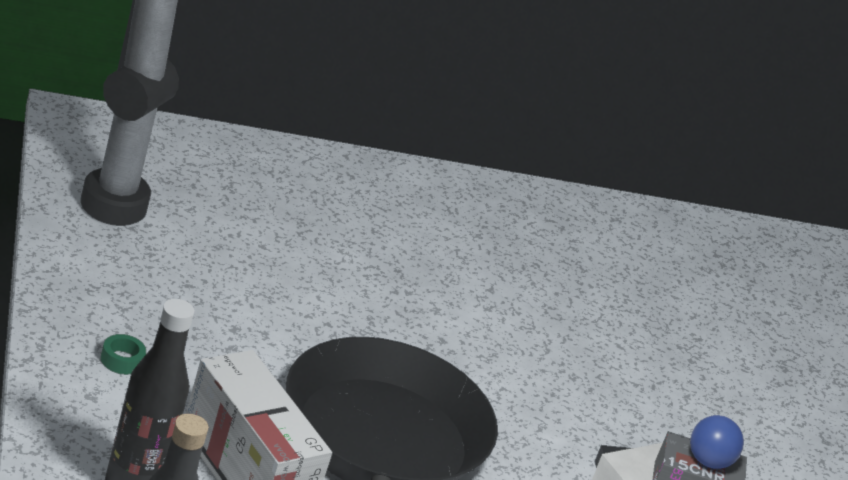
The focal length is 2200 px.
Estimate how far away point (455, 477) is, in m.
2.33
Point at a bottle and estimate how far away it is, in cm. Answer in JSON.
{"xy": [153, 399], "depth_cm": 215.0}
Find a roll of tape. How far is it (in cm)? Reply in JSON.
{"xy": [122, 346], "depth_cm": 241.7}
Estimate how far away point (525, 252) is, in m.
2.80
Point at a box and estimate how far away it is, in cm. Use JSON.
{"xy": [253, 423], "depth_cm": 222.3}
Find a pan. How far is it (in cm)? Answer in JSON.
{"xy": [392, 410], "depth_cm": 245.9}
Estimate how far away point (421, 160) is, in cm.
292.0
